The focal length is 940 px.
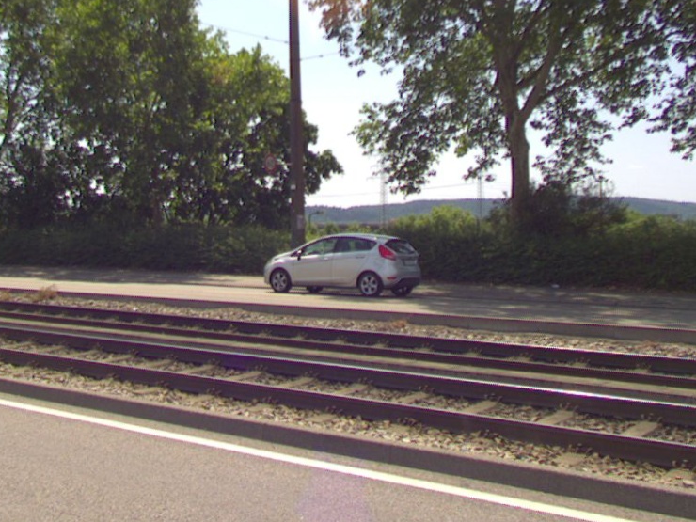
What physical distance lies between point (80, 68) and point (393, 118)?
11856mm

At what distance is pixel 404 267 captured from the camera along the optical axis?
69.2 ft

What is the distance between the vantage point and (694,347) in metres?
12.0

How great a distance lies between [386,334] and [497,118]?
17974 millimetres

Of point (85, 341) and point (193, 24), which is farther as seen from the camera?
point (193, 24)

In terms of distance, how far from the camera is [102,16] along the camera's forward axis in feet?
109

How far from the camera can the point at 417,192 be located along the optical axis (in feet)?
100

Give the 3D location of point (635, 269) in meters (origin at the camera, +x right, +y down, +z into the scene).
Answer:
(7.18, 0.16, 25.11)

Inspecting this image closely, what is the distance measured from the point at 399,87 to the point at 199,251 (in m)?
8.96

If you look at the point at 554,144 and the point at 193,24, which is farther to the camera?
the point at 193,24

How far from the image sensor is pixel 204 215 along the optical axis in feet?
141

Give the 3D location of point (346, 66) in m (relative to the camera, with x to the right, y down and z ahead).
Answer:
(-0.10, -6.08, 30.01)

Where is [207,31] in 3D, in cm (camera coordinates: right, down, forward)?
(-582, -924, 3803)

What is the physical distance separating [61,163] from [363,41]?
18.9 m

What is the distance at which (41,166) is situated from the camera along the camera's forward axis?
134 feet

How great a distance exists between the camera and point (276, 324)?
15.0 metres

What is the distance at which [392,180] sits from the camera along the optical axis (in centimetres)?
3016

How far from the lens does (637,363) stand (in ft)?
36.4

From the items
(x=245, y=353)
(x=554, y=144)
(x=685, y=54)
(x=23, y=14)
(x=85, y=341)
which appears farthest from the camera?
(x=23, y=14)

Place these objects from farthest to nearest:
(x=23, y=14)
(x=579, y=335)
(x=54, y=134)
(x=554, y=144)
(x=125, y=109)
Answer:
1. (x=54, y=134)
2. (x=23, y=14)
3. (x=125, y=109)
4. (x=554, y=144)
5. (x=579, y=335)

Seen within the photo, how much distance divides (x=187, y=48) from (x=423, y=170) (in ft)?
32.8

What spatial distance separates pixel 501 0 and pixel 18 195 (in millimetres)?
22662

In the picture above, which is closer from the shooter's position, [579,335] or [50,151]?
[579,335]
